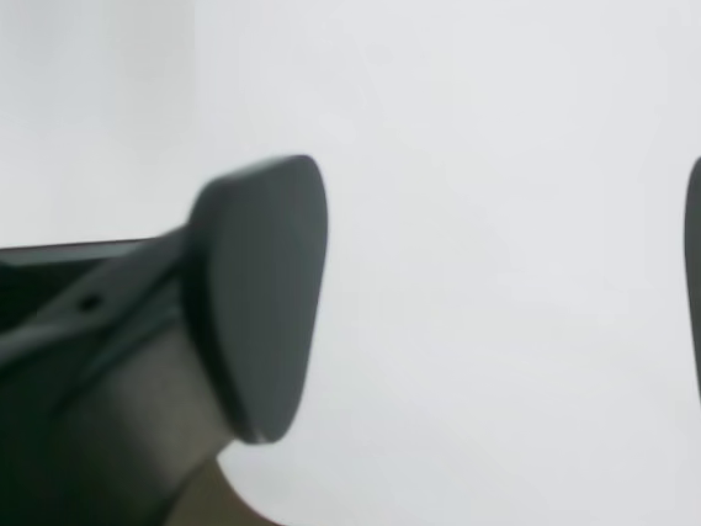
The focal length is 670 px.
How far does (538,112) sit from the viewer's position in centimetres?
25.8

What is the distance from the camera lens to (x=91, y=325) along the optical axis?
3.09 inches

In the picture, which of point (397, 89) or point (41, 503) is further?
point (397, 89)

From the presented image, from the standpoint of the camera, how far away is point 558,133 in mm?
253

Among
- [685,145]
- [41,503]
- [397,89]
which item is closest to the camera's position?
[41,503]

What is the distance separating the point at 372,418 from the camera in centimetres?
31.7

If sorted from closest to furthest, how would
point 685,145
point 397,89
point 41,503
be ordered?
point 41,503
point 685,145
point 397,89

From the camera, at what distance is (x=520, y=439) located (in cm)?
27.3

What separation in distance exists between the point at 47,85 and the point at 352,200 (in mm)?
313

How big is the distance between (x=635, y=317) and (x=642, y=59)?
0.098 m

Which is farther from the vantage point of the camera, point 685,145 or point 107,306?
point 685,145

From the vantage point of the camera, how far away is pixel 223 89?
0.353 meters

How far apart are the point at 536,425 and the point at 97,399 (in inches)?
8.78

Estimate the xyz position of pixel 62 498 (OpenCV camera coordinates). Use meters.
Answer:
(-0.027, 0.023, 0.075)

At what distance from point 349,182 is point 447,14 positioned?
0.087m

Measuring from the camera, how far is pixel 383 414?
0.313 meters

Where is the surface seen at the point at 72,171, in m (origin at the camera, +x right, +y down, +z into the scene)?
(-0.193, -0.067, 0.545)

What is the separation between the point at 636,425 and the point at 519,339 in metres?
0.058

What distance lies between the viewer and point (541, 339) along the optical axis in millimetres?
265

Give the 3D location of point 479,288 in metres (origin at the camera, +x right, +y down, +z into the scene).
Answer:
(0.055, 0.011, 0.280)

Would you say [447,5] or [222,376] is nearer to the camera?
[222,376]

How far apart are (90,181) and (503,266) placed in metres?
0.379

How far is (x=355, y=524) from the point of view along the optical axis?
326mm
